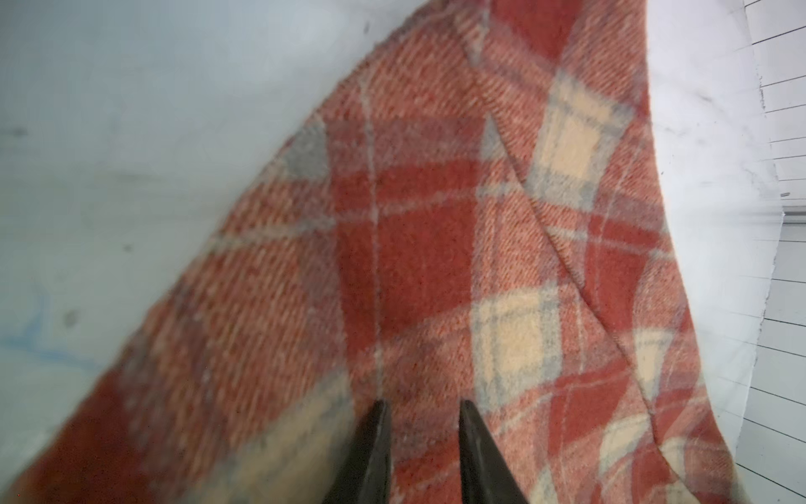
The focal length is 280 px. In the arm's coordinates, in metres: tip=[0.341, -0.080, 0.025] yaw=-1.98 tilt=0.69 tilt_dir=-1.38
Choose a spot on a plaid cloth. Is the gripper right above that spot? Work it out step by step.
Plaid cloth: at (440, 256)
Going straight down, the gripper lands at: (411, 410)
Offset right in the picture: about 0.015 m
Offset up in the picture: about 0.049 m
Picture right, in the arm's axes = (cos(yaw), sin(yaw)) = (cos(-1.98), sin(-1.98)) = (-0.398, -0.917)
Picture up, in the arm's axes = (-sin(yaw), cos(yaw)) = (0.917, -0.398)
Move = offset right * picture right + offset up * picture up = 0.015 * (-0.398, -0.917) + 0.049 * (0.917, -0.398) = (0.039, -0.033) m
New position = tip + move = (0.341, -0.080) + (0.039, -0.033) = (0.380, -0.113) m
Length of the move = sqrt(0.039^2 + (-0.033)^2) = 0.051 m
Lined up (within 0.02 m)? 0.051 >= 0.02, so no
